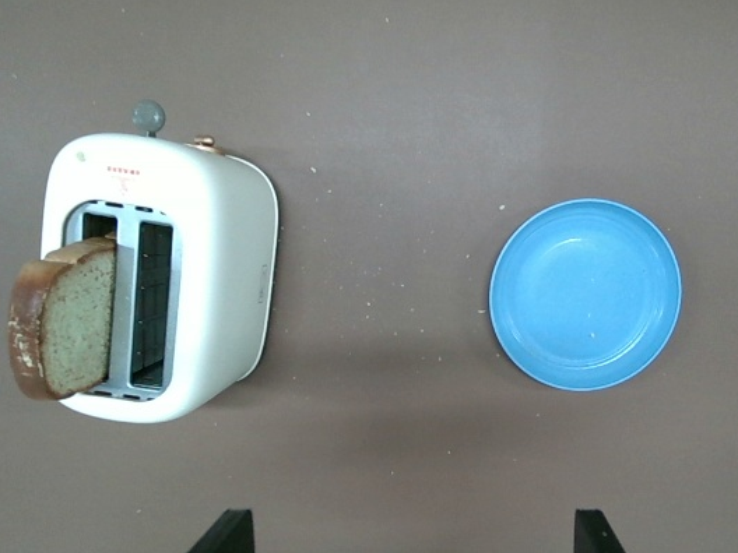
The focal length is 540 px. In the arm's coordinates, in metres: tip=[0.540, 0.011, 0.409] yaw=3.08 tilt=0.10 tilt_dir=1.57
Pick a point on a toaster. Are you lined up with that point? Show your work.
Toaster: pixel (189, 211)
Where the gripper would land: (438, 301)
Error right in the picture ≈ -0.180 m
Error up in the picture ≈ 0.097 m
Picture right, in the arm's axes = (cos(yaw), sin(yaw)) = (cos(3.08), sin(3.08)) = (-0.998, 0.062)
Picture up, in the arm's axes = (-sin(yaw), cos(yaw)) = (-0.062, -0.998)
Move = error right × picture right + error up × picture up = -0.180 × (-0.998, 0.062) + 0.097 × (-0.062, -0.998) = (0.174, -0.108) m
Goal = tip + move = (0.540, 0.011) + (0.174, -0.108) = (0.714, -0.097) m
Distance to move = √(0.174² + (-0.108)²) = 0.205 m
Lined up (within 0.02 m)? 0.205 ≥ 0.02, so no
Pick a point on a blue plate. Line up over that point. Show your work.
Blue plate: pixel (587, 281)
Where the gripper would land: (438, 301)
Error right in the picture ≈ 0.157 m
Error up in the picture ≈ 0.020 m
Picture right, in the arm's axes = (cos(yaw), sin(yaw)) = (cos(3.08), sin(3.08)) = (-0.998, 0.062)
Picture up, in the arm's axes = (-sin(yaw), cos(yaw)) = (-0.062, -0.998)
Move = error right × picture right + error up × picture up = 0.157 × (-0.998, 0.062) + 0.020 × (-0.062, -0.998) = (-0.158, -0.010) m
Goal = tip + move = (0.540, 0.011) + (-0.158, -0.010) = (0.382, 0.001) m
Distance to move = √((-0.158)² + (-0.010)²) = 0.158 m
Lined up before the move (within 0.02 m)? 0.158 ≥ 0.02, so no
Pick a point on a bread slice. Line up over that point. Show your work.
Bread slice: pixel (62, 296)
Where the gripper would land: (438, 301)
Error right in the picture ≈ -0.242 m
Error up in the picture ≈ 0.043 m
Picture right, in the arm's axes = (cos(yaw), sin(yaw)) = (cos(3.08), sin(3.08)) = (-0.998, 0.062)
Picture up, in the arm's axes = (-sin(yaw), cos(yaw)) = (-0.062, -0.998)
Move = error right × picture right + error up × picture up = -0.242 × (-0.998, 0.062) + 0.043 × (-0.062, -0.998) = (0.239, -0.058) m
Goal = tip + move = (0.540, 0.011) + (0.239, -0.058) = (0.779, -0.047) m
Distance to move = √(0.239² + (-0.058)²) = 0.246 m
Lined up before the move (within 0.02 m)? 0.246 ≥ 0.02, so no
